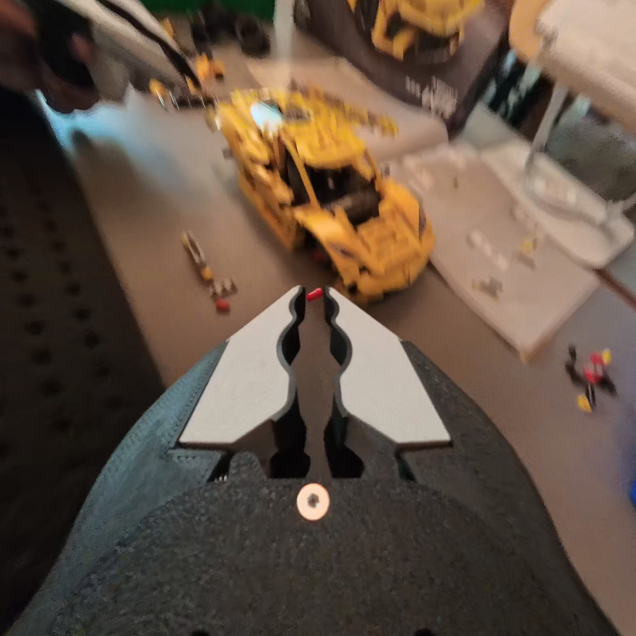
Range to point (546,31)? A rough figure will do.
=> 28 centimetres.
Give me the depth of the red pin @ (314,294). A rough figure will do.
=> 19 centimetres.
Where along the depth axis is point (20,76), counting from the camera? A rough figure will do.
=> 23 centimetres.
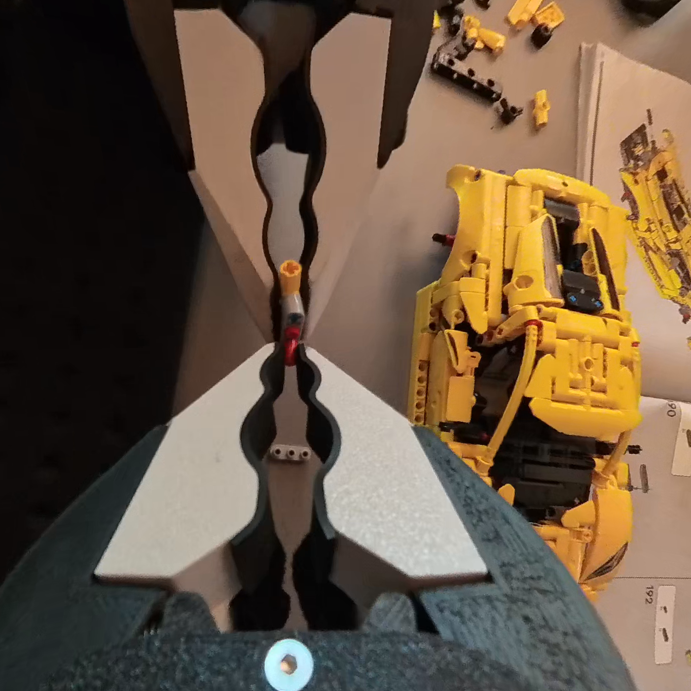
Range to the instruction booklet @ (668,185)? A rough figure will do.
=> 36 centimetres.
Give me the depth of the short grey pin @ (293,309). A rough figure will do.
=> 14 centimetres.
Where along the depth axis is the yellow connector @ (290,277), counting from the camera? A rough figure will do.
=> 14 centimetres.
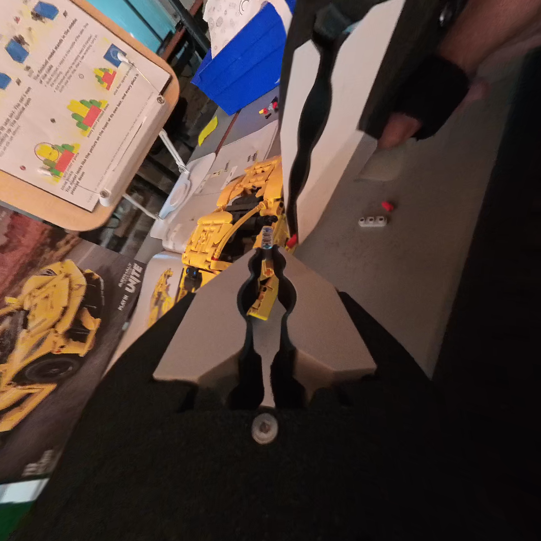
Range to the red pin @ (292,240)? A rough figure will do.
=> 14 centimetres.
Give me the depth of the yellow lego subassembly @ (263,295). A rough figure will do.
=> 22 centimetres.
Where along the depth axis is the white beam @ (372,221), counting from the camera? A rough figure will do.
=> 19 centimetres.
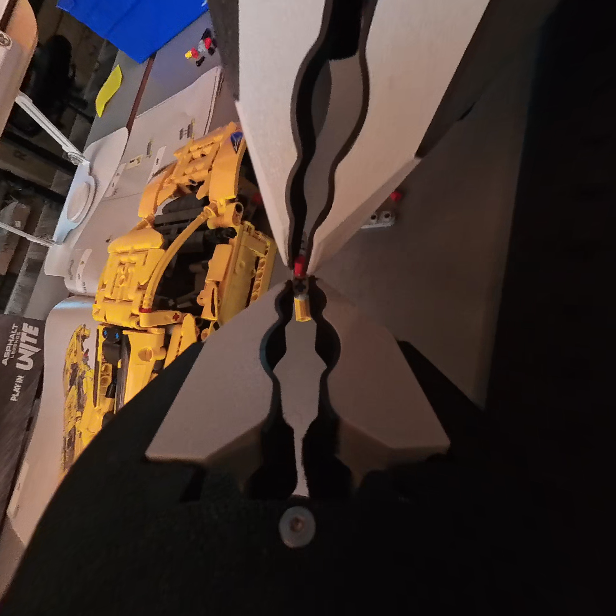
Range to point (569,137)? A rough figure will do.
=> 12 centimetres.
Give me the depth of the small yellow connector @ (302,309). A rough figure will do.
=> 14 centimetres.
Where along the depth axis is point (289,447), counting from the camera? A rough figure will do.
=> 17 centimetres.
